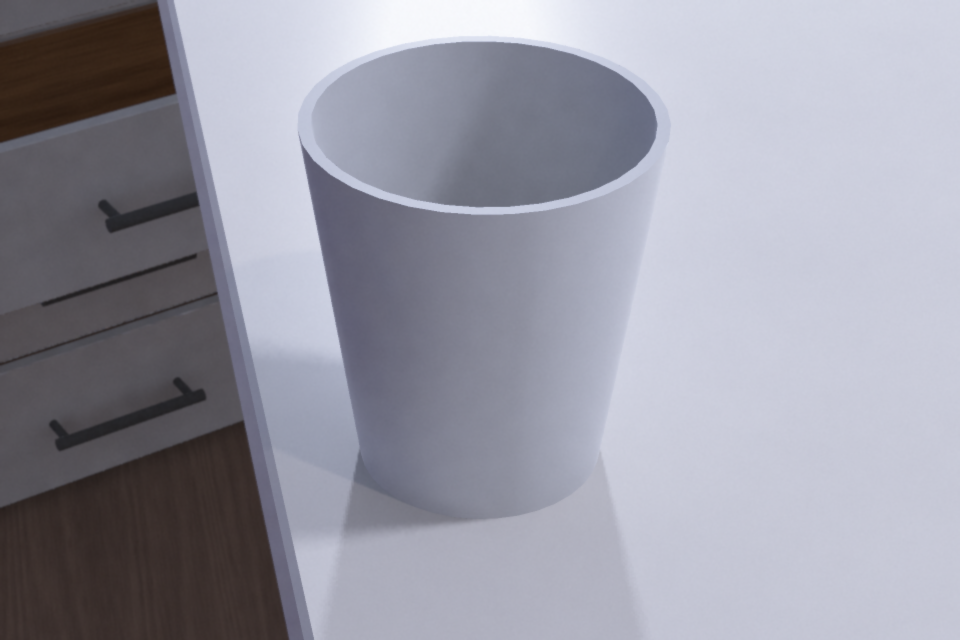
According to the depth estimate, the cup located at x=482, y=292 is 499 mm from the camera.
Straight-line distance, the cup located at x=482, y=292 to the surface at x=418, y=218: 23 mm.
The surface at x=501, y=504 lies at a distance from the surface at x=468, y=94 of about 99 mm.
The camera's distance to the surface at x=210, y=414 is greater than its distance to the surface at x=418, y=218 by 1548 mm.
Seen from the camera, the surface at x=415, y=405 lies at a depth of 525 mm.
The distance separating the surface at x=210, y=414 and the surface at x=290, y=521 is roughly 1506 mm.
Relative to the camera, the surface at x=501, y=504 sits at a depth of 542 mm.
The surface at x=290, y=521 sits 543 mm from the camera.
